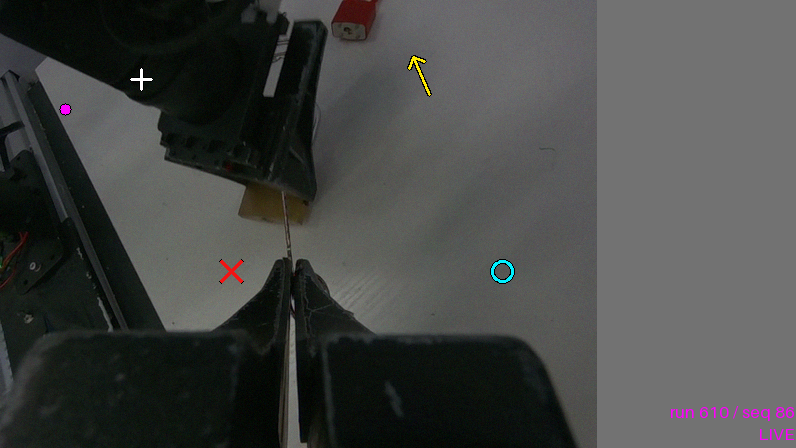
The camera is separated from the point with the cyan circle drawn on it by 23.0 centimetres.
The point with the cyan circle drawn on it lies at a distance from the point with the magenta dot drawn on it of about 53.9 centimetres.
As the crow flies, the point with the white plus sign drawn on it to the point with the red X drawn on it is 17.7 centimetres.
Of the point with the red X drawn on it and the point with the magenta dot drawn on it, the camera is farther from the point with the magenta dot drawn on it.
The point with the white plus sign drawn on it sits 16.0 centimetres from the camera.
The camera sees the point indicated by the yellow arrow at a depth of 30.8 centimetres.
